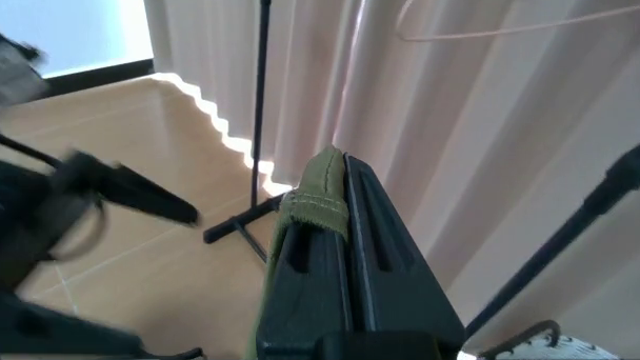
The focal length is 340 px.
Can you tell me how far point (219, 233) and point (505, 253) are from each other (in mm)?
839

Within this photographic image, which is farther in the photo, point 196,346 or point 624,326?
point 196,346

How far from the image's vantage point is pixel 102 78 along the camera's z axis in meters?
1.728

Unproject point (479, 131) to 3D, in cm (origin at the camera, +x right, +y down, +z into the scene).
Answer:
(32.8, -10.1, 71.0)

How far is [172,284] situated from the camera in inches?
39.74

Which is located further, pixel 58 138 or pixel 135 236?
pixel 58 138

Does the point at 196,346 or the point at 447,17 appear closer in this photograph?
the point at 447,17

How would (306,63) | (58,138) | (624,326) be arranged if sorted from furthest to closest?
(58,138) > (306,63) > (624,326)

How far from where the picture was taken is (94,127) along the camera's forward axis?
1.470 meters

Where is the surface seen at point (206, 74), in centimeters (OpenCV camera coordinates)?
(-46.2, -43.1, 138.7)

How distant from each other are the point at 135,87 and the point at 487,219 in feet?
5.526

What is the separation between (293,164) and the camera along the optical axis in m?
1.202

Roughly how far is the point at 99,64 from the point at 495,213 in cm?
205.6

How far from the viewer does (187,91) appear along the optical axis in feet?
5.122

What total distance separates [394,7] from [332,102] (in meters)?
0.309

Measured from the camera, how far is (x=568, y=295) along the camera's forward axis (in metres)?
0.746

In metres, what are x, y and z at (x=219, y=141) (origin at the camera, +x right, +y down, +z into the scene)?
(-0.434, -0.165, 1.471)

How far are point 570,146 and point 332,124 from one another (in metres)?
0.564

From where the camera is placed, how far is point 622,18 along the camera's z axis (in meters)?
0.496

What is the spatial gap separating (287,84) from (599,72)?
702mm

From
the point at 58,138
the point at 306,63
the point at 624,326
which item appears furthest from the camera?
the point at 58,138

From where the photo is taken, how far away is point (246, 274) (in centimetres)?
105.7

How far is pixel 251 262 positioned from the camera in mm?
1085
